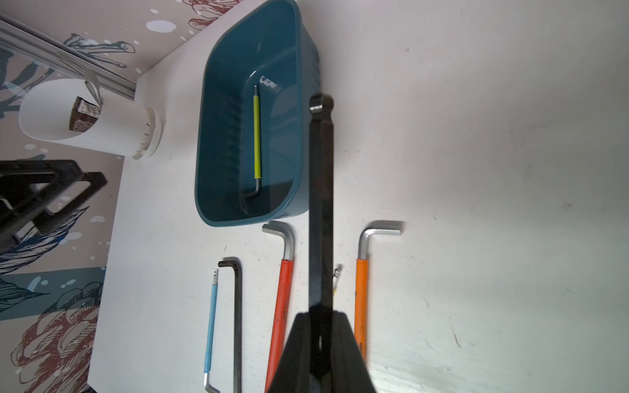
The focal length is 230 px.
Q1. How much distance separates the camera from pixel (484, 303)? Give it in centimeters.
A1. 17.8

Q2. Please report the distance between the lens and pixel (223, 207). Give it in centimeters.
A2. 30.5

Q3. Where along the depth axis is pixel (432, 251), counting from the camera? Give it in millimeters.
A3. 201

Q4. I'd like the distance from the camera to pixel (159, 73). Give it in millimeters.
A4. 556

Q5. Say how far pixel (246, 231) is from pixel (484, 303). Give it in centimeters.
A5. 27.3

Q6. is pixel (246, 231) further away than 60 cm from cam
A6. No

